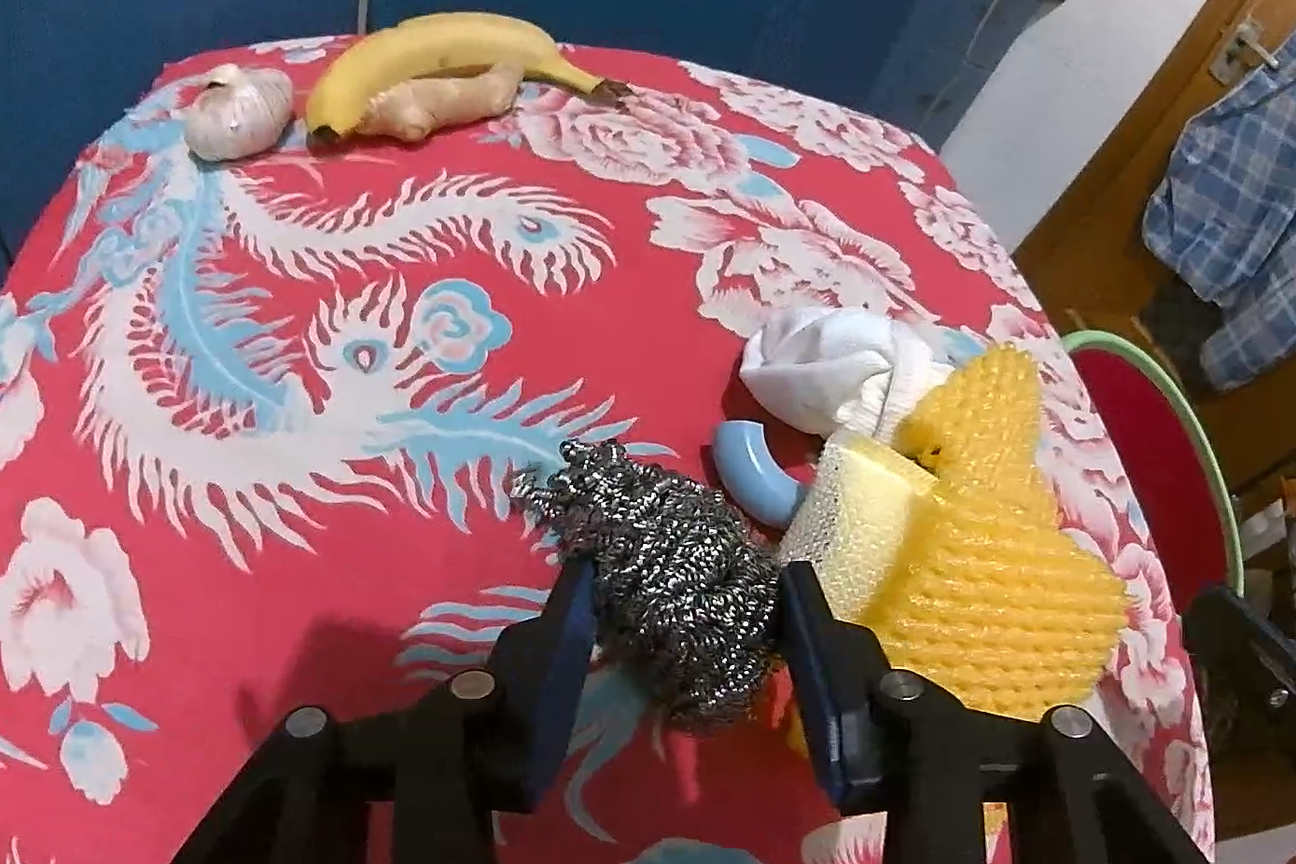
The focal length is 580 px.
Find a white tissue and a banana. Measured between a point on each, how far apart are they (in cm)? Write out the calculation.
White tissue: pixel (823, 367), depth ≈ 14.2 cm
Banana: pixel (454, 43), depth ≈ 22.3 cm
Difference across the image ≈ 23.3 cm
Depth difference = 22.3 - 14.2 = 8.1 cm
Straight-line distance = √(difference across the image² + depth difference²) = √(23.3² + 8.1²) = 24.7 cm
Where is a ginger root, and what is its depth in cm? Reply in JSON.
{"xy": [408, 110], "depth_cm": 19.4}
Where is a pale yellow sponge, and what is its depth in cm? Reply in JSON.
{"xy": [854, 514], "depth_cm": 13.4}
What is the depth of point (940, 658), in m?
0.12
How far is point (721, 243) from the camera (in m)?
0.23
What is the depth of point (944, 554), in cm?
12.2
